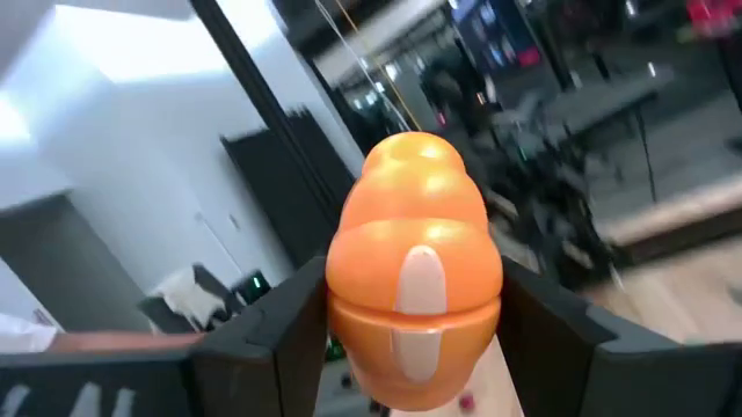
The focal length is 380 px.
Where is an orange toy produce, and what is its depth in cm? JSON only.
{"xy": [413, 256], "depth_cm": 7.9}
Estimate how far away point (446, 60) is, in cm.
354.3
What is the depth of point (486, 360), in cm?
63.7
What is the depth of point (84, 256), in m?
2.63
